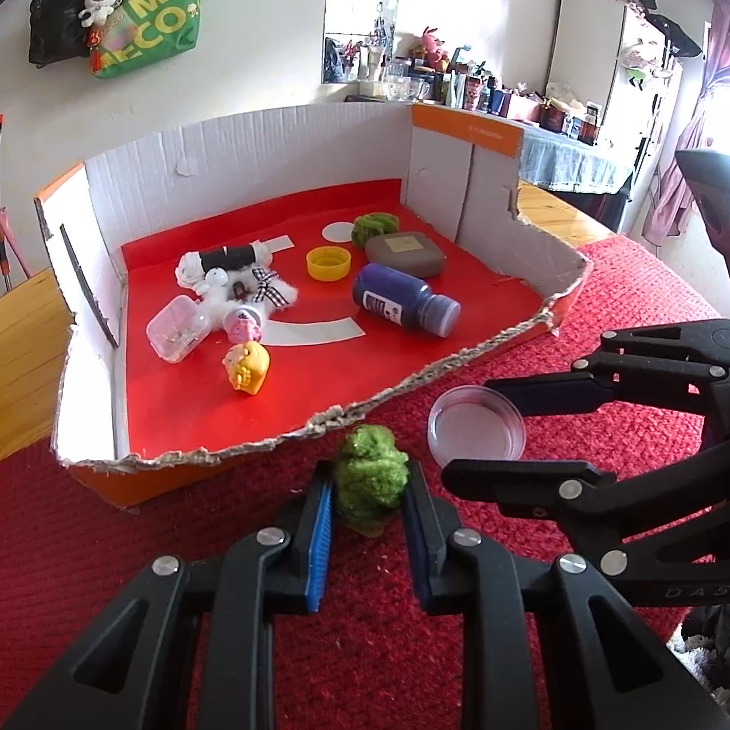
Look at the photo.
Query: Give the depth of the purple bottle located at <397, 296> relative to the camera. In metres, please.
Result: The purple bottle located at <397, 296> sits about 0.184 m away.
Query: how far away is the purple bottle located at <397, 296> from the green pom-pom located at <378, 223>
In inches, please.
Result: Close to 3.5 in.
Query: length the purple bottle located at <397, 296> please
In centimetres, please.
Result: close to 6.0 cm
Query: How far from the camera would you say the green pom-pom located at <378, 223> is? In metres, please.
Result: Roughly 0.239 m.
